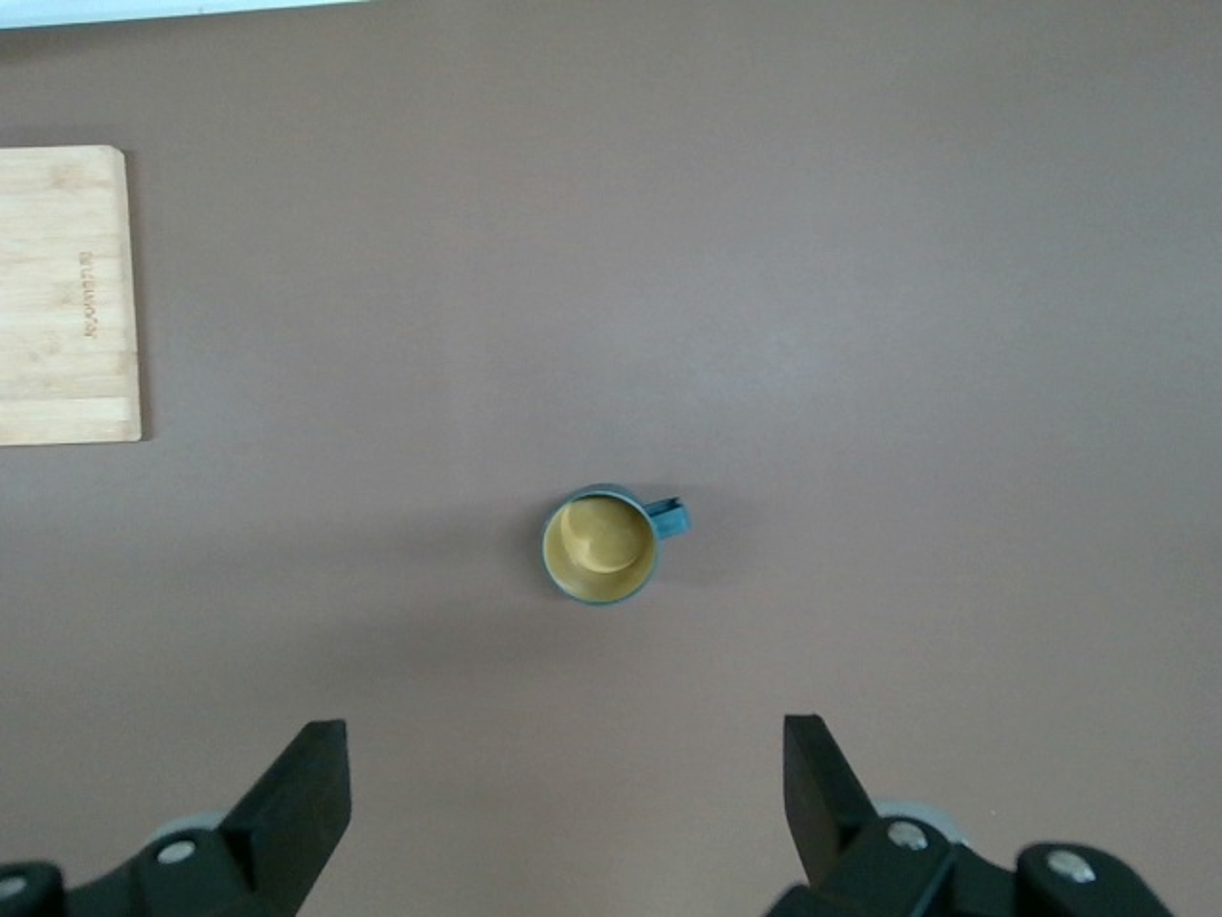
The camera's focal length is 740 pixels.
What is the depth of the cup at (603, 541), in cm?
57.1
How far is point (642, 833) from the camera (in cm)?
62.2
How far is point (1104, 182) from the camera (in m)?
0.59
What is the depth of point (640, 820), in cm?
62.1
